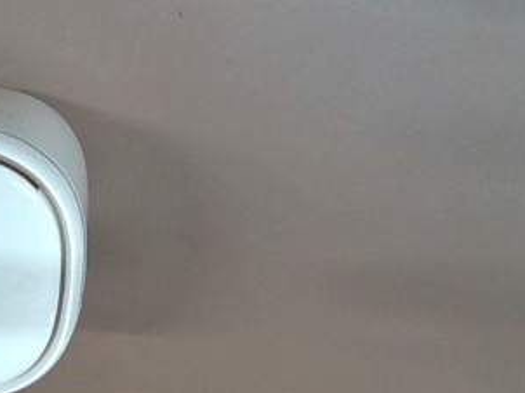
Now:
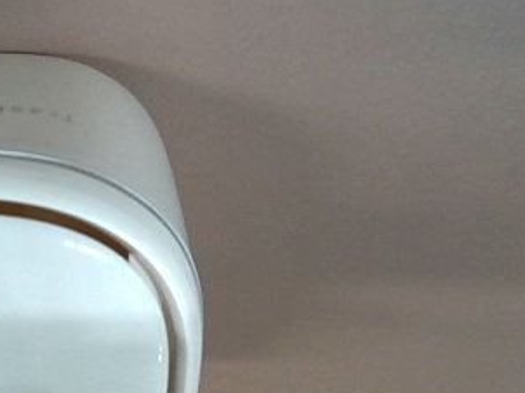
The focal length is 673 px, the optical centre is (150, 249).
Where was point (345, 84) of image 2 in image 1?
[213, 122]
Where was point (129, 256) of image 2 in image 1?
[39, 189]
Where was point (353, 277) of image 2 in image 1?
[227, 270]
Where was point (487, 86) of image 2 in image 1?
[313, 129]
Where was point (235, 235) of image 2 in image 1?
[138, 231]
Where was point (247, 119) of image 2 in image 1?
[145, 143]
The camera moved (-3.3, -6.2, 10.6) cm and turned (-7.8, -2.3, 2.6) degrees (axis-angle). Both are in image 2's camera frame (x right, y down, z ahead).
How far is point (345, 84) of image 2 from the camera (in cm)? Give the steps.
Match in image 1: (213, 122)
Lens distortion: small
Corrected for the turn = (213, 122) rotated by (7.8, 2.3, -2.6) degrees = (235, 20)
Disparity in x = 235 - 345 = -110 px
Pixels from centre = 235 - 150 = 85 px
Depth = (focal length * move right - pixels from centre * move ahead) / disparity = (673 * (-3.3) - 85 * 10.6) / (-110) = (-2220.9 - 901) / (-110) = -3121.9 / (-110) = 28.4 cm
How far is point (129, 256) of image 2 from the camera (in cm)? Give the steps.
Match in image 1: (39, 189)
Lens distortion: small
Corrected for the turn = (39, 189) rotated by (7.8, 2.3, -2.6) degrees = (60, 100)
Disparity in y = 100 - 256 = -156 px
Pixels from centre = 100 - 249 = -149 px
Depth = (focal length * move down - pixels from centre * move ahead) / disparity = (673 * (-6.2) - (-149) * 10.6) / (-156) = (-4172.6 - (-1579.4)) / (-156) = -2593.2 / (-156) = 16.6 cm
